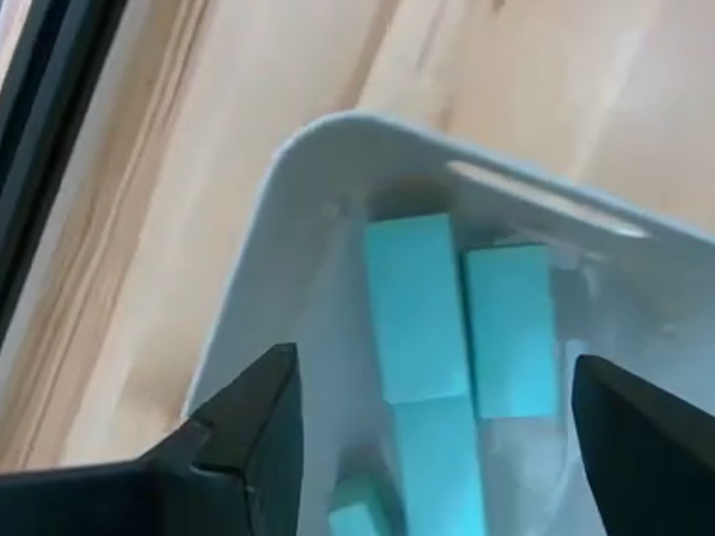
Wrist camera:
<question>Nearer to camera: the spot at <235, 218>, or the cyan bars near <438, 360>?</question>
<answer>The cyan bars near <438, 360>.</answer>
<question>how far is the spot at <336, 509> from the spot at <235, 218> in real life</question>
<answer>~4 inches.</answer>
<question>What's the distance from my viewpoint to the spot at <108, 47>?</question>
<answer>~9 inches.</answer>
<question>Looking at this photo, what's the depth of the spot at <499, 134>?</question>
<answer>~9 inches.</answer>
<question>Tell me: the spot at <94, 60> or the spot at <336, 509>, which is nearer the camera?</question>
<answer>The spot at <336, 509>.</answer>
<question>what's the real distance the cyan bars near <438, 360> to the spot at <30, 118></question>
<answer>~7 inches.</answer>
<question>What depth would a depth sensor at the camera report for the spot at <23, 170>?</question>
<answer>~9 inches.</answer>
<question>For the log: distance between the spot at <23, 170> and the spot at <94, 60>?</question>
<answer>~2 inches.</answer>
